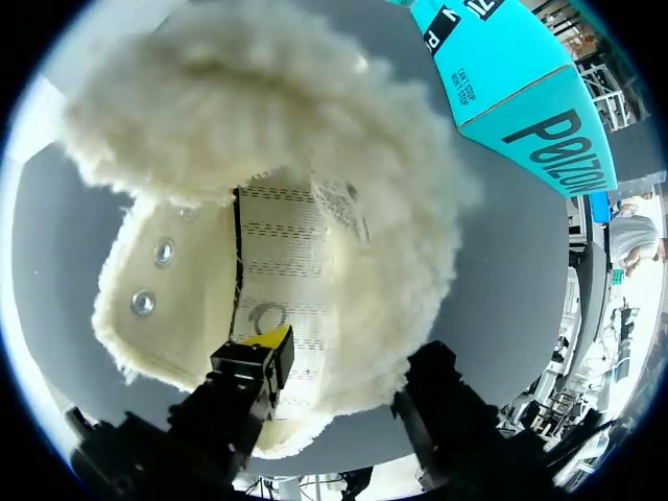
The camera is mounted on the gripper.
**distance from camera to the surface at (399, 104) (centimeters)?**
16.1 centimetres

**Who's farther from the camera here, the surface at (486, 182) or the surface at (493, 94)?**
the surface at (486, 182)

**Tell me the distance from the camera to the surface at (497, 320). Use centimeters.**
19.5 centimetres

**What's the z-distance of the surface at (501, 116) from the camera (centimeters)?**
13.0 centimetres

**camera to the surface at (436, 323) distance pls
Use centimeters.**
17.2 centimetres

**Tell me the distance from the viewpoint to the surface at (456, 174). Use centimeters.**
17.9 centimetres

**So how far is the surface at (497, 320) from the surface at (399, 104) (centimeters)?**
25.3 centimetres

